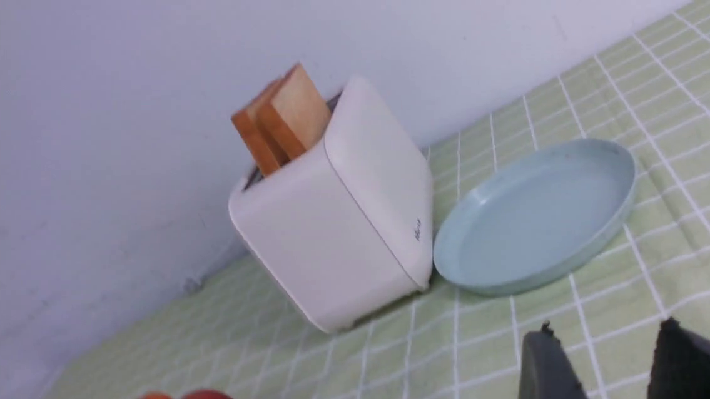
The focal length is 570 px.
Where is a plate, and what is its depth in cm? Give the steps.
Location: (533, 222)
Opposite edges: (437, 269), (636, 170)
Size in the image = √((636 − 437)² + (269 − 170)²) = 222 px
True size ≈ 18.4 cm
Depth = focal length × true size / size in the image = 570 × 18.4 / 222 = 47.2 cm
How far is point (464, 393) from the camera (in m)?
0.400
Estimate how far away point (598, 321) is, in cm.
37.8
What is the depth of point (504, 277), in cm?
47.0
